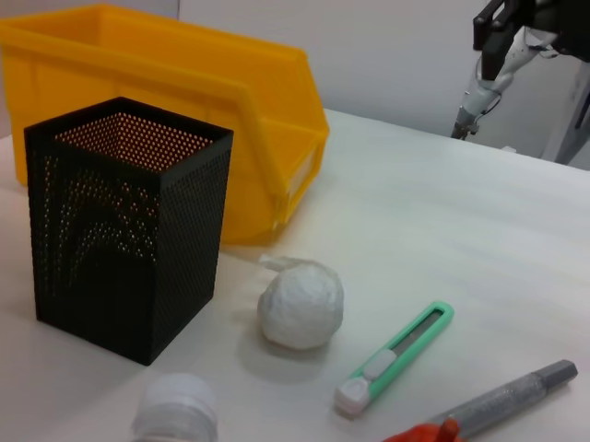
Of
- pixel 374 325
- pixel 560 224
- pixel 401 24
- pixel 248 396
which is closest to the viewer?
pixel 248 396

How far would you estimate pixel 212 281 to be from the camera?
1.103 ft

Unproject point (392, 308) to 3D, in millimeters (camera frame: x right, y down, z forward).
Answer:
(68, 56, 368)

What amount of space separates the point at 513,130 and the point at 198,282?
2.573m

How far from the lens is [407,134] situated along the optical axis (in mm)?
705

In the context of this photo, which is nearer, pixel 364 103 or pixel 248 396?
pixel 248 396

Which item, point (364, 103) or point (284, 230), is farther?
point (364, 103)

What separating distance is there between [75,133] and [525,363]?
28.8cm

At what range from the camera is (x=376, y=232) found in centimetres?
46.0

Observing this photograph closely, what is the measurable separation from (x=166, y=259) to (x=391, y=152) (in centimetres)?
42.2

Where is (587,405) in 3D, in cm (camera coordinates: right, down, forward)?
(16.8, 10.3, 31.8)

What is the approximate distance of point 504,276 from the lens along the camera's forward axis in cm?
43.1

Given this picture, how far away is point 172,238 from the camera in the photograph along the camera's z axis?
0.266 meters

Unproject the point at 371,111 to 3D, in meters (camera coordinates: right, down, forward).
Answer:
(0.115, -0.155, 0.779)

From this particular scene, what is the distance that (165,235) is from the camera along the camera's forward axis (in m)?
0.258

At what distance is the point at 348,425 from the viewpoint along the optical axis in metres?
0.276

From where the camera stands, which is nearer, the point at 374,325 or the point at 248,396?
the point at 248,396

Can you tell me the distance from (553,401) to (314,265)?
15.3 centimetres

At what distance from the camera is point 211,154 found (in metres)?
0.276

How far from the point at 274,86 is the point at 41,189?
240 mm

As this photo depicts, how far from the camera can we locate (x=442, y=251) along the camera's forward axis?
17.70 inches

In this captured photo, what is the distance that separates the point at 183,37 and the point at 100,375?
0.289 metres

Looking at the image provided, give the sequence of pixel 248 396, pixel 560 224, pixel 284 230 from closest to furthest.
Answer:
1. pixel 248 396
2. pixel 284 230
3. pixel 560 224
